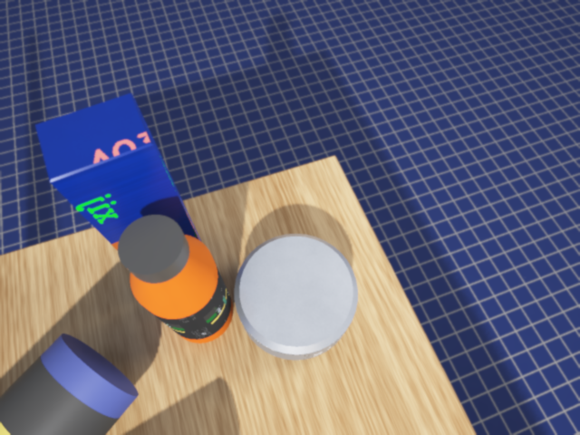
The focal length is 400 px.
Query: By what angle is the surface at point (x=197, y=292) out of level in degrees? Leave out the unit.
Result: 69
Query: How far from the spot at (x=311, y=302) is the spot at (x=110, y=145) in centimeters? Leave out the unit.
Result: 15.8
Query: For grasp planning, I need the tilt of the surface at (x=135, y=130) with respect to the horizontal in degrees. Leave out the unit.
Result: 0
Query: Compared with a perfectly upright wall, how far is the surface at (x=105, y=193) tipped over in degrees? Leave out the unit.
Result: 0
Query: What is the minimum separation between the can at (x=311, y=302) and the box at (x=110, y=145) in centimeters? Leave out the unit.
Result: 2.7
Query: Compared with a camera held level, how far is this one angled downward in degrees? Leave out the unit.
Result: 63
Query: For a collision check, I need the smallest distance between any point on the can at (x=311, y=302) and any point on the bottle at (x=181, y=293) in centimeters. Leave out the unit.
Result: 0.4
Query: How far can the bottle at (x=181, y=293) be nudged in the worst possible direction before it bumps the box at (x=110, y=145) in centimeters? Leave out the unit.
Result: 0.5
